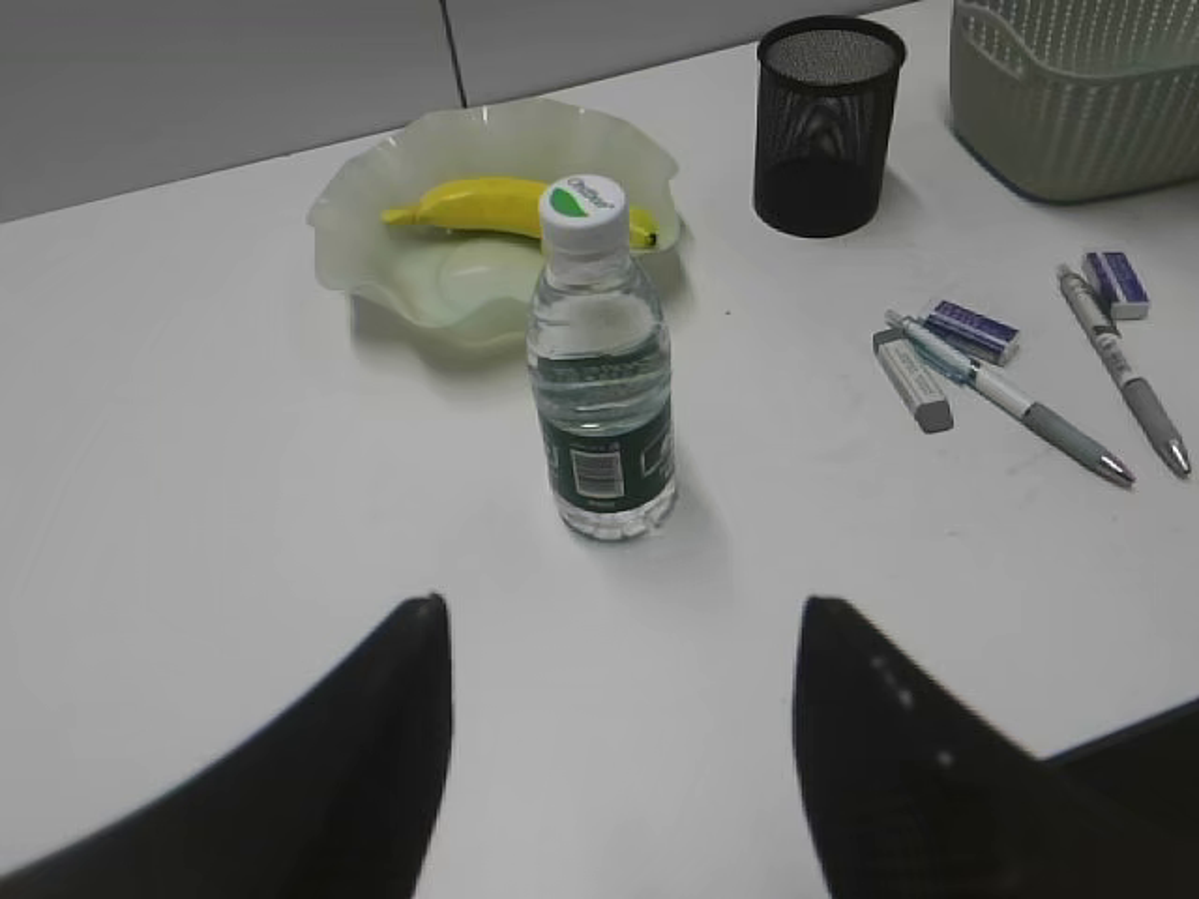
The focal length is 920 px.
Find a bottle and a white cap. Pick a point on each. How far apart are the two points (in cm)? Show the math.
Bottle: at (596, 328), depth ≈ 33.3 cm
White cap: at (585, 206), depth ≈ 31.2 cm
Gap across the image ≈ 3.9 cm
Depth gap = 33.3 - 31.2 = 2.1 cm
Straight-line distance = sqrt(gap across the image^2 + depth gap^2) = sqrt(3.9^2 + 2.1^2) = 4.4 cm
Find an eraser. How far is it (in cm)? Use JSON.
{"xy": [896, 354], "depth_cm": 48.2}
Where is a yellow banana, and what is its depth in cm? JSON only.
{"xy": [473, 205], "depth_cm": 56.5}
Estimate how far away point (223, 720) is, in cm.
38.3
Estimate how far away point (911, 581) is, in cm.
39.9
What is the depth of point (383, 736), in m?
0.09
